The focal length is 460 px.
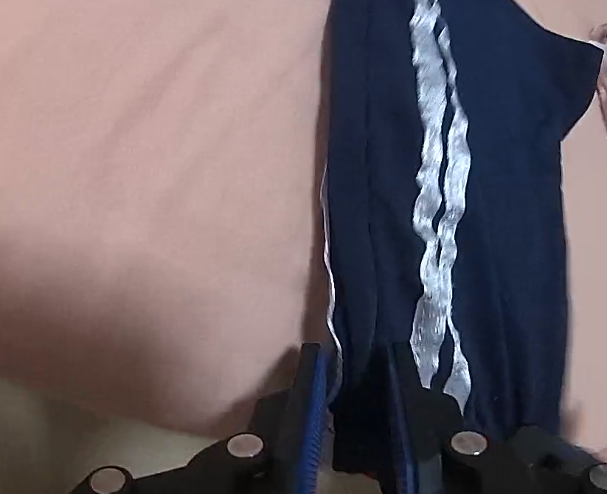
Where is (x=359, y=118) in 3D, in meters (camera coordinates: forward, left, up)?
(0.134, -0.017, 0.039)

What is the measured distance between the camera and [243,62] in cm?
11.9

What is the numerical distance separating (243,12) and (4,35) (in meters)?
0.069

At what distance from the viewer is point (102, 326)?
0.093 m

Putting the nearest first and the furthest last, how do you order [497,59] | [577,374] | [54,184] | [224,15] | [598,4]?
1. [54,184]
2. [224,15]
3. [497,59]
4. [577,374]
5. [598,4]

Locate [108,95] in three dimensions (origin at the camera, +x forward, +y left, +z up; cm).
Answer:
(9.6, 4.6, 3.5)

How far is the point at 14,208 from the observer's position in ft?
0.269

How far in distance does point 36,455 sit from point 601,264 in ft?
1.356

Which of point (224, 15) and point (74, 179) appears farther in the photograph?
point (224, 15)

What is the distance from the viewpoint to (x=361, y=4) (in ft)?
0.469

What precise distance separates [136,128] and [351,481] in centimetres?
13.2

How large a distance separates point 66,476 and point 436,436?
0.272 feet

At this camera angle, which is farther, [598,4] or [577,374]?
[598,4]

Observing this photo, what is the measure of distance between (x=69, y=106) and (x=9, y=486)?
87mm

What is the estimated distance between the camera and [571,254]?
0.285 m

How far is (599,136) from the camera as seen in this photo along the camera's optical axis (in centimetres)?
37.3

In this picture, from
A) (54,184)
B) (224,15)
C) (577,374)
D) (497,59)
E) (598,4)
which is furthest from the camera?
(598,4)

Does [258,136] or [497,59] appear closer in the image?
[258,136]

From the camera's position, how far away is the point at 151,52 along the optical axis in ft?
0.336

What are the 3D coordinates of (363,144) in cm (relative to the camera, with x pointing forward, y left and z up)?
(13.4, -1.8, 3.1)

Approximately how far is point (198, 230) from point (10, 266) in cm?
4.6

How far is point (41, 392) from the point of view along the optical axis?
0.084 m

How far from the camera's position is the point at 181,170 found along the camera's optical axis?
106mm
